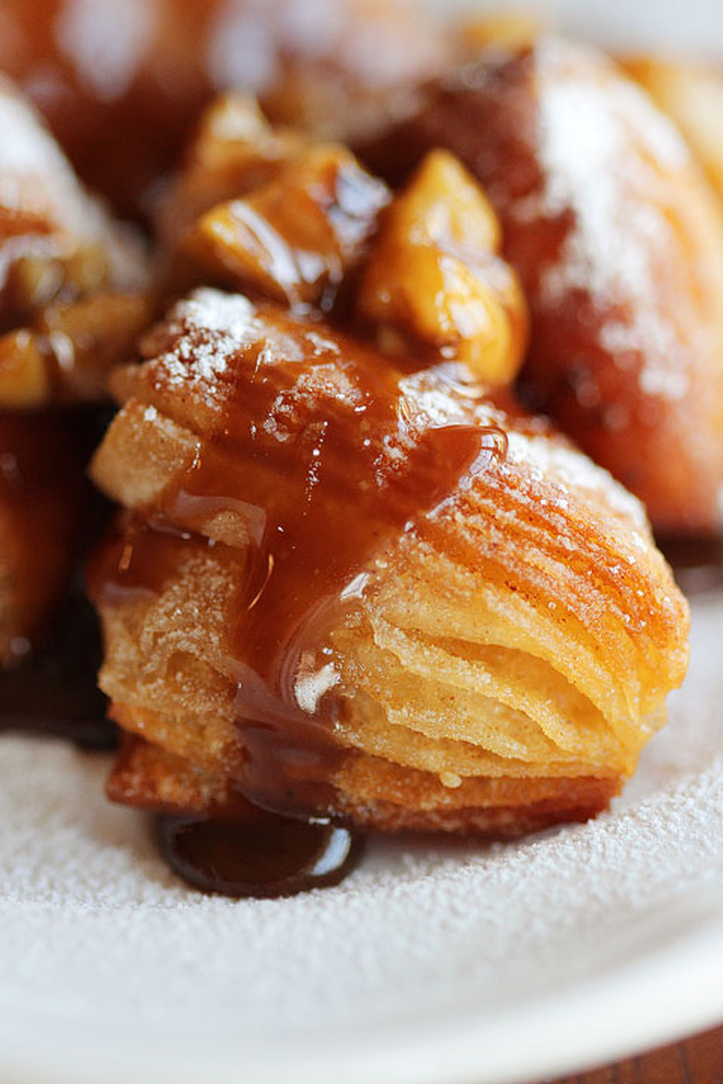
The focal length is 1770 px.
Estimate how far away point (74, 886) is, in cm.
14.1
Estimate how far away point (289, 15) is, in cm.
21.9
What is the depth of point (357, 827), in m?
0.143
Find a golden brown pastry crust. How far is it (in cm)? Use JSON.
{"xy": [417, 616], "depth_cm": 13.5}
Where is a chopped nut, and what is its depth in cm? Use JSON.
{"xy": [445, 274], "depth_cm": 15.1}
